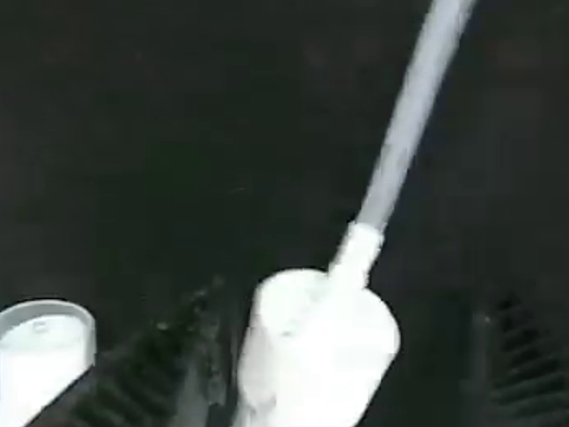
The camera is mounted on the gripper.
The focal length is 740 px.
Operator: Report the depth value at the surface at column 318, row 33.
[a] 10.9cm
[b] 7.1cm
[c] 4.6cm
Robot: a
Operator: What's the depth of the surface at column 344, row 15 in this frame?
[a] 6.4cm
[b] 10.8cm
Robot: b
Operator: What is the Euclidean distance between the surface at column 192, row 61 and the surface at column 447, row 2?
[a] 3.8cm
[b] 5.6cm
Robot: a
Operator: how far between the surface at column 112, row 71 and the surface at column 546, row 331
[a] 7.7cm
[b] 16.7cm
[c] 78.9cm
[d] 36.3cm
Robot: a
